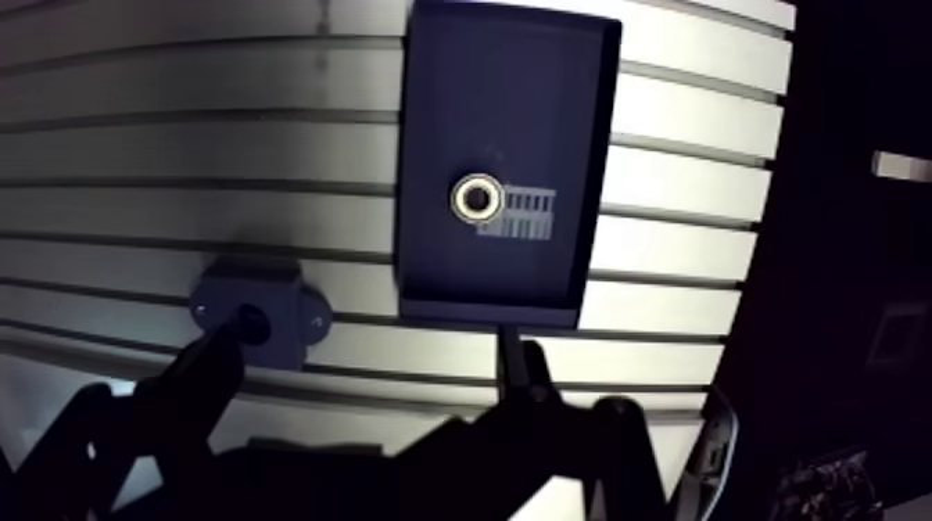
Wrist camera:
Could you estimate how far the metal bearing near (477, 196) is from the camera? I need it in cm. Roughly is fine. 35
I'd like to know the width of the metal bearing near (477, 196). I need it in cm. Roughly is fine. 3
